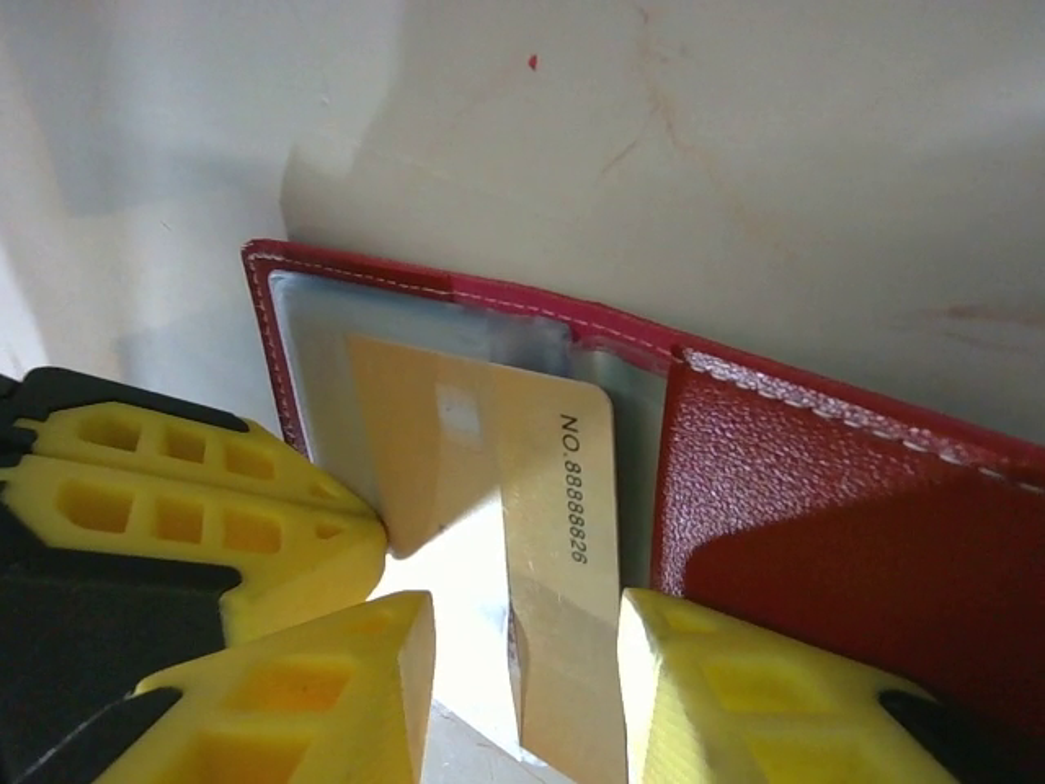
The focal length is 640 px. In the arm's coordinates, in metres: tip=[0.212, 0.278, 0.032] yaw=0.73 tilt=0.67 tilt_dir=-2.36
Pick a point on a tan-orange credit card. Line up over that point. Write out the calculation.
Tan-orange credit card: at (459, 428)
Where the gripper would land: (569, 581)
Offset right in the image ≈ -0.022 m
Offset up in the image ≈ 0.019 m
Image right, in the arm's axes = (cos(yaw), sin(yaw)) = (cos(0.73), sin(0.73)) = (0.745, 0.667)
Image up, in the arm's axes = (-sin(yaw), cos(yaw)) = (-0.667, 0.745)
Move = offset right × image right + offset up × image up = -0.022 × (0.745, 0.667) + 0.019 × (-0.667, 0.745) = (-0.029, -0.001) m
Goal = tip + move = (0.212, 0.278) + (-0.029, -0.001) = (0.183, 0.277) m
Length of the move = √((-0.029)² + (-0.001)²) = 0.029 m
Lined up to begin with (within 0.02 m)? 0.029 ≥ 0.02, so no
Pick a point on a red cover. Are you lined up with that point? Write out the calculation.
Red cover: at (846, 518)
Where the gripper would land: (569, 581)
Offset right in the image ≈ 0.035 m
Offset up in the image ≈ 0.028 m
Image right, in the arm's axes = (cos(yaw), sin(yaw)) = (cos(0.73), sin(0.73)) = (0.745, 0.667)
Image up, in the arm's axes = (-sin(yaw), cos(yaw)) = (-0.667, 0.745)
Move = offset right × image right + offset up × image up = 0.035 × (0.745, 0.667) + 0.028 × (-0.667, 0.745) = (0.007, 0.044) m
Goal = tip + move = (0.212, 0.278) + (0.007, 0.044) = (0.219, 0.322) m
Length of the move = √(0.007² + 0.044²) = 0.045 m
Lined up (within 0.02 m)? 0.045 ≥ 0.02, so no
